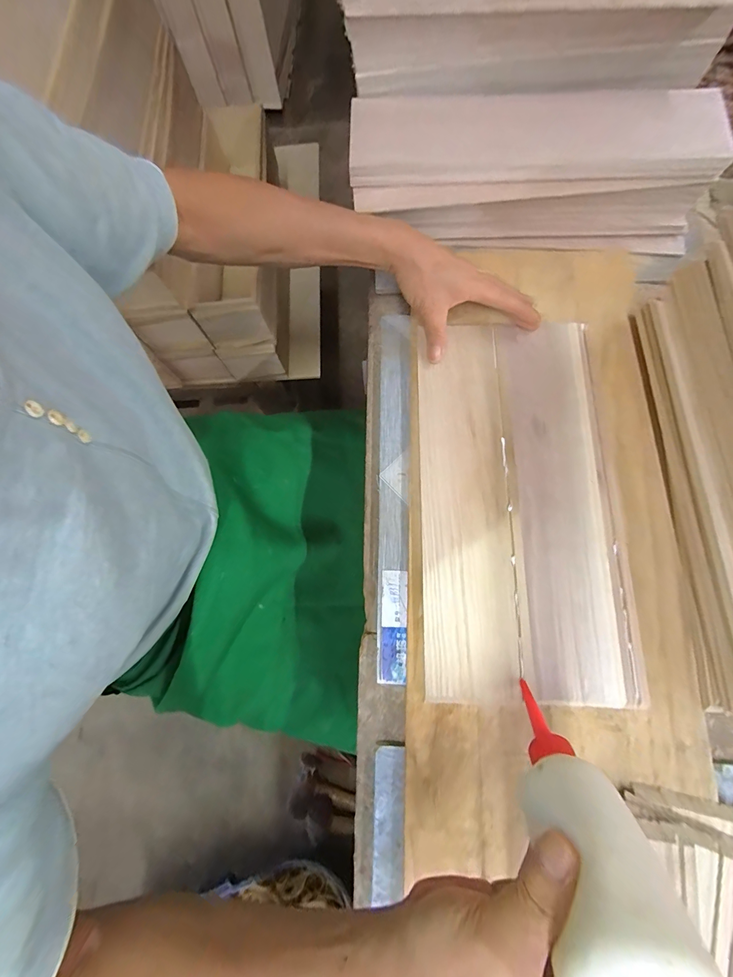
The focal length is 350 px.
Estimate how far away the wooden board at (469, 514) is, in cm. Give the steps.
Edge pixels: (462, 325), (474, 704)
Actual size ≈ 38.0 cm
Size in the image = sqrt((474 - 462)^2 + (704 - 325)^2) = 379 px
Depth = focal length * actual size / size in the image = 350 * 38.0 / 379 = 35.1 cm
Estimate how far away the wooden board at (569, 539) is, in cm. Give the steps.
Edge pixels: (527, 335), (586, 706)
Actual size ≈ 36.9 cm
Size in the image = sqrt((586 - 527)^2 + (706 - 335)^2) = 376 px
Depth = focal length * actual size / size in the image = 350 * 36.9 / 376 = 34.3 cm
